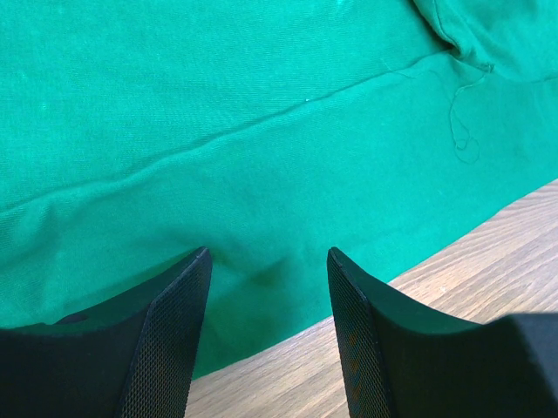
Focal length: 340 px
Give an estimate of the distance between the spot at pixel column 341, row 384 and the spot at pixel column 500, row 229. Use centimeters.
Close to 16.2 centimeters.

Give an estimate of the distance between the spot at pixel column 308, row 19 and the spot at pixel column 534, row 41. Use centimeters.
Close to 20.0 centimeters.

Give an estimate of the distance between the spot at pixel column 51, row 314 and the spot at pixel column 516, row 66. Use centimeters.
Close to 31.9 centimeters.

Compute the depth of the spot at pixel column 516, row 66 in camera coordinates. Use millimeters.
It's roughly 247 millimeters from the lens.

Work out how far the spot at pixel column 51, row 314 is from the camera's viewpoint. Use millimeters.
Depth: 125 millimeters.

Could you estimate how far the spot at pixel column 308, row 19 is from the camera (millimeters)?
I'd estimate 173 millimeters.

